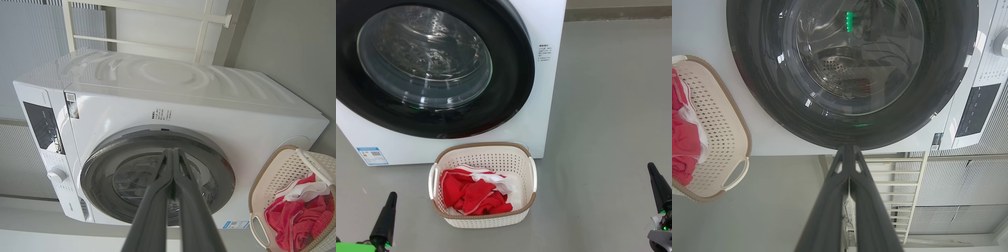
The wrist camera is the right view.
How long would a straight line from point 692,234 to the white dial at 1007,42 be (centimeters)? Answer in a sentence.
A string stretched from point 692,234 to the white dial at 1007,42 would measure 94.0cm.
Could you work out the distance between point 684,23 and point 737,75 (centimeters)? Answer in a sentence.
Between point 684,23 and point 737,75, the distance is 14.7cm.
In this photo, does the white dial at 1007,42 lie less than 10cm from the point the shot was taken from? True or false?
false
